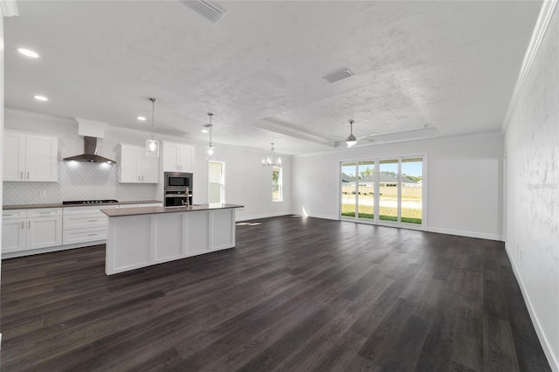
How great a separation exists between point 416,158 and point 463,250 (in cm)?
329

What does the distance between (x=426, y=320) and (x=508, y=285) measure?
190 cm

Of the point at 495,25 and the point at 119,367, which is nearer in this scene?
the point at 119,367

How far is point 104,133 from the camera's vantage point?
5523mm

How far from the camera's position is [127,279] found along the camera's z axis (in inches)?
132

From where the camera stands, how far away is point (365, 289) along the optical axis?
312cm

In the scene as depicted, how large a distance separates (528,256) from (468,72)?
234cm

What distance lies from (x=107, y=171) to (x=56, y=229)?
1676mm

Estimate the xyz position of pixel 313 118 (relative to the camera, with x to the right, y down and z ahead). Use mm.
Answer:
(749, -1508, 5141)

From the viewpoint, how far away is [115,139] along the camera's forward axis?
5812 mm

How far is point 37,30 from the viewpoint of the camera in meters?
2.22

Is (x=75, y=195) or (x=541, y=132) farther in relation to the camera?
(x=75, y=195)

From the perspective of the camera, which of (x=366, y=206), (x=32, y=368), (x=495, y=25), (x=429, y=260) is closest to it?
(x=32, y=368)

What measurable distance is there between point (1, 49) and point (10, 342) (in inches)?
94.9

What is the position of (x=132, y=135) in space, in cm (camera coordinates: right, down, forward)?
(-387, -132, 607)

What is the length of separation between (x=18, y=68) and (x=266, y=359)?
4.48 meters

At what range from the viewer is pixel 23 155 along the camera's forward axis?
4500 millimetres

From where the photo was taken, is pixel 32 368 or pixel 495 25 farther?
pixel 495 25

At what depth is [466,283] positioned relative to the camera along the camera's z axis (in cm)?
332

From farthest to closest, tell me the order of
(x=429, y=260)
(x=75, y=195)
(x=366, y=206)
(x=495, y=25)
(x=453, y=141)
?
(x=366, y=206) → (x=453, y=141) → (x=75, y=195) → (x=429, y=260) → (x=495, y=25)

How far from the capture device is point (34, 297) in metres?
2.81

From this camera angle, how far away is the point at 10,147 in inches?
171

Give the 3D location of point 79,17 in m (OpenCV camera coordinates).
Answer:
(-1.77, -1.50, 2.05)
